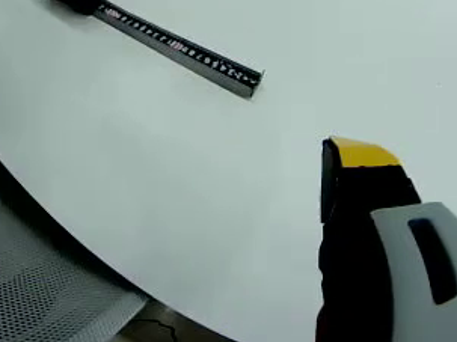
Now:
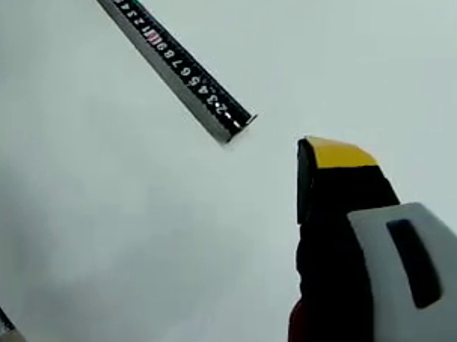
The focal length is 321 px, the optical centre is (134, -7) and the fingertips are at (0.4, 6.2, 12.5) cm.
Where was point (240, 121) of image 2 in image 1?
[255, 80]
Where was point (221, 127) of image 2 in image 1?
[241, 87]
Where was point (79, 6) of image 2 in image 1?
[112, 41]
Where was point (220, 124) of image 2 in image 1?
[241, 85]
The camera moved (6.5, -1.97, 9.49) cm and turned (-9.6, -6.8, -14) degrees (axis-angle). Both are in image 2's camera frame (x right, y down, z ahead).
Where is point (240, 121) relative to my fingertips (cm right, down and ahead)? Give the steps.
In image 1: (255, 80)
Lens distortion: significant, but it mostly cancels in the depth
With the camera's turn undone = (255, 80) rotated by (9.6, 6.8, 14) degrees = (276, 59)
Disparity in y = 59 - 121 = -62 px
Pixels from centre = 59 - (-7) = 66 px
Depth = (focal length · move down - pixels from centre · move ahead) / disparity = (321 · (-1.97) - 66 · 9.49) / (-62) = (-632.37 - 626.34) / (-62) = -1258.71 / (-62) = 20.3 cm
Right of the camera ≈ 7.4 cm
Down from the camera ≈ 9.0 cm
Offset = (right, down, depth) - fingertips = (7.4, 9.0, 20.3) - (0.4, 6.2, 12.5) = (7.0, 2.8, 7.8) cm
Between the fingers? no
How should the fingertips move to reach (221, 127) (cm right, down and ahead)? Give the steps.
In image 1: (241, 87)
Lens distortion: significant, but it mostly cancels in the depth
With the camera's turn undone = (241, 87) rotated by (9.6, 6.8, 14) degrees = (259, 61)
Disparity in y = 61 - 127 = -66 px
Pixels from centre = 61 - (-7) = 68 px
Depth = (focal length · move down - pixels from centre · move ahead) / disparity = (321 · (-1.97) - 68 · 9.49) / (-66) = (-632.37 - 645.32) / (-66) = -1277.69 / (-66) = 19.4 cm
Right of the camera ≈ 5.8 cm
Down from the camera ≈ 8.9 cm
Offset = (right, down, depth) - fingertips = (5.8, 8.9, 19.4) - (0.4, 6.2, 12.5) = (5.4, 2.7, 6.9) cm
Between the fingers? no
